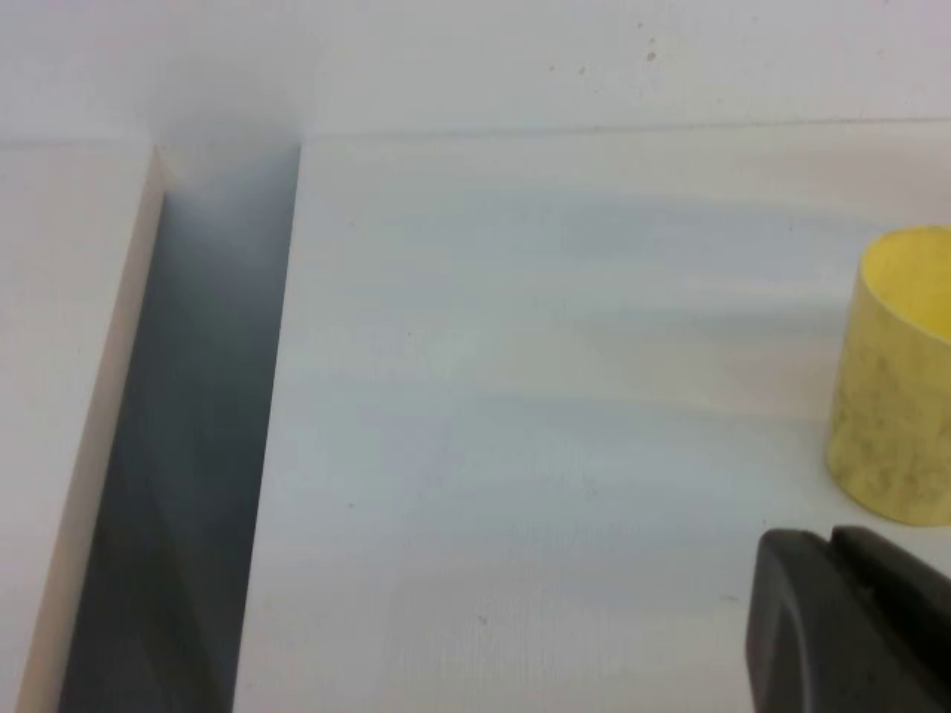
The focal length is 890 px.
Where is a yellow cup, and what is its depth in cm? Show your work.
Location: (889, 430)
Opposite edges: (888, 233), (888, 517)
Span in pixels = 517 − 233 = 284 px
True span ≈ 10.2 cm
Depth = focal length × true span ÷ span in pixels = 890 × 10.2 ÷ 284 = 32.0 cm
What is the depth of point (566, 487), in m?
0.349
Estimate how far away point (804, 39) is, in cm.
58.1
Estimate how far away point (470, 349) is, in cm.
41.7
